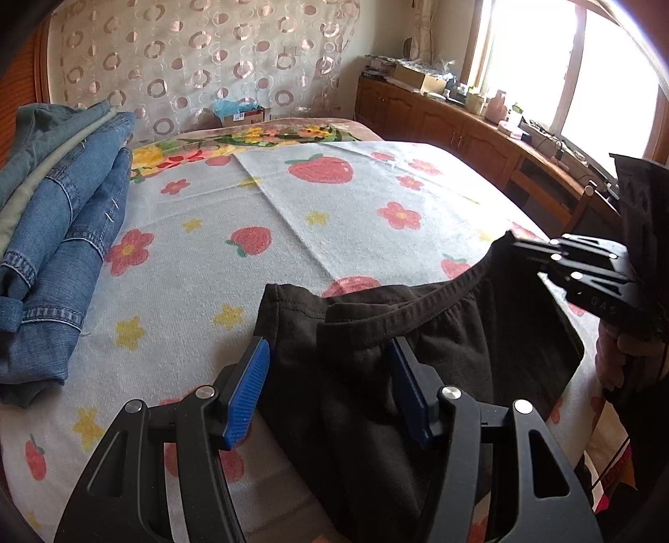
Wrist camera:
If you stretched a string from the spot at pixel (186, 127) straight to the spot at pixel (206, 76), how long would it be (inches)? 15.8 in.
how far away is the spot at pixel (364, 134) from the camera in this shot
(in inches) 45.2 in.
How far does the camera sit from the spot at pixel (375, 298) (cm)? 15.6 cm.
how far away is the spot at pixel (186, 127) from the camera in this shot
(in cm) 138.8 cm.
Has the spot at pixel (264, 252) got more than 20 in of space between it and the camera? No.
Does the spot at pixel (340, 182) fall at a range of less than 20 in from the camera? Yes.
